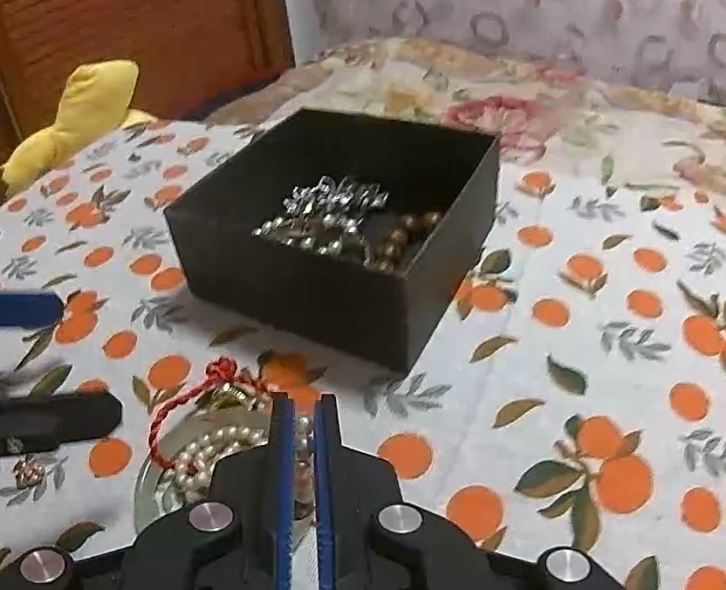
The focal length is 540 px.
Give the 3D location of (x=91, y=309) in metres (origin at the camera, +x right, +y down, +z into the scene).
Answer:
(-0.155, 0.009, 0.281)

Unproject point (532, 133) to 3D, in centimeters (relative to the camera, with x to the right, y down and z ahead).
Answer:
(35.1, -32.4, 102.4)

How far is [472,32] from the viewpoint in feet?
6.313

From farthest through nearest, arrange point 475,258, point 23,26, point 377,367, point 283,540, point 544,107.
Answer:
point 544,107 → point 23,26 → point 475,258 → point 377,367 → point 283,540

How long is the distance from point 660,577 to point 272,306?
20.1 centimetres

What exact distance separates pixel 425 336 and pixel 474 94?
110.8 cm

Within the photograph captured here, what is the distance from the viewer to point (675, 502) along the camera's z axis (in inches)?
6.72

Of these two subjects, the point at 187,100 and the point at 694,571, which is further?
the point at 187,100

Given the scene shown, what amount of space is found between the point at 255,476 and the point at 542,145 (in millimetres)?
1018

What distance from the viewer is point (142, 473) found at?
0.200 metres

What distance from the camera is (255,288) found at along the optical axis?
0.244 metres

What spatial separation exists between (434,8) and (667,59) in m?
0.940

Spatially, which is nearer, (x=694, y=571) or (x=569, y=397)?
(x=694, y=571)

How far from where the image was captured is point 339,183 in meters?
0.338

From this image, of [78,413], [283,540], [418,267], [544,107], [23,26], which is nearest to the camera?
[283,540]

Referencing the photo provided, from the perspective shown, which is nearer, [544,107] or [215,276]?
[215,276]

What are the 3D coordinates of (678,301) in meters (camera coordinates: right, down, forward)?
(0.167, 0.005, 0.249)

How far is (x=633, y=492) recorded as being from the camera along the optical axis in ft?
0.583

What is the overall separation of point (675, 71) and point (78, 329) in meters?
2.095

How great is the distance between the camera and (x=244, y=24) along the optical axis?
1.236m

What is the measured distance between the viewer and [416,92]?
1.193 meters

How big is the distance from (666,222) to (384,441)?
0.228 metres

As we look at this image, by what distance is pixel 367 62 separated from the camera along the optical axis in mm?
1265
